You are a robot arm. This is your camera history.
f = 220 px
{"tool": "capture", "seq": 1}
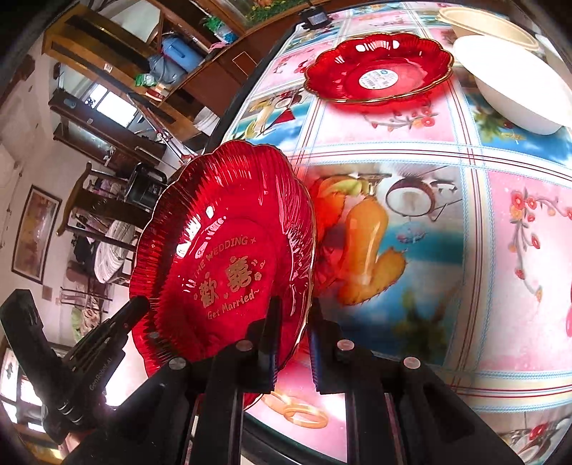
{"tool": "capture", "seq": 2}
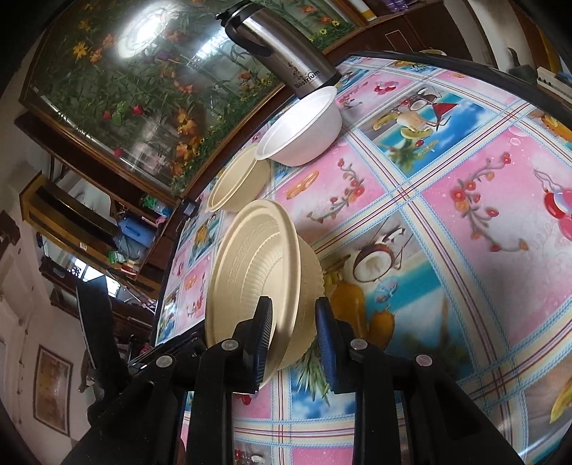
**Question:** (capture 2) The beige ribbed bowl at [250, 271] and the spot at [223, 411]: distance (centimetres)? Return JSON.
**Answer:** {"result_cm": 17.1}

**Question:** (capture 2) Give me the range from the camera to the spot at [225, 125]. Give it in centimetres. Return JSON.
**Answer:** {"result_cm": 120.6}

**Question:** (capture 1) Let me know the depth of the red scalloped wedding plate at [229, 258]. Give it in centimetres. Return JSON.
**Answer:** {"result_cm": 18.4}

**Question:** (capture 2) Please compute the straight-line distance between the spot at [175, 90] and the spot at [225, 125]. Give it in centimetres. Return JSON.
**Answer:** {"result_cm": 42.9}

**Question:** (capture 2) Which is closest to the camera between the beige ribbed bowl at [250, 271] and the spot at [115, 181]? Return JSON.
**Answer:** {"result": "beige ribbed bowl at [250, 271]"}

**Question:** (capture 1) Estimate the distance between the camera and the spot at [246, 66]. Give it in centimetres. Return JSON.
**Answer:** {"result_cm": 103.2}

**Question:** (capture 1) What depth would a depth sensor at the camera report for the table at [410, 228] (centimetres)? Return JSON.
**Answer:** {"result_cm": 12.1}

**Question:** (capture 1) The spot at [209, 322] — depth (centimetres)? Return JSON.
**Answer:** {"result_cm": 17.5}

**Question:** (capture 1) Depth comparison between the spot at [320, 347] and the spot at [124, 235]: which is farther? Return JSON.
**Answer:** {"result": "spot at [124, 235]"}

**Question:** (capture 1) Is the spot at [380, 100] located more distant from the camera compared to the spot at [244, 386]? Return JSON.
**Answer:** {"result": true}

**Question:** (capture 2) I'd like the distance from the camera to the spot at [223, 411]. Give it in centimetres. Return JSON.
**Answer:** {"result_cm": 4.6}

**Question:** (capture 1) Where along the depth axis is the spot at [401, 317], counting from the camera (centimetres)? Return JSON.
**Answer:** {"result_cm": 10.9}

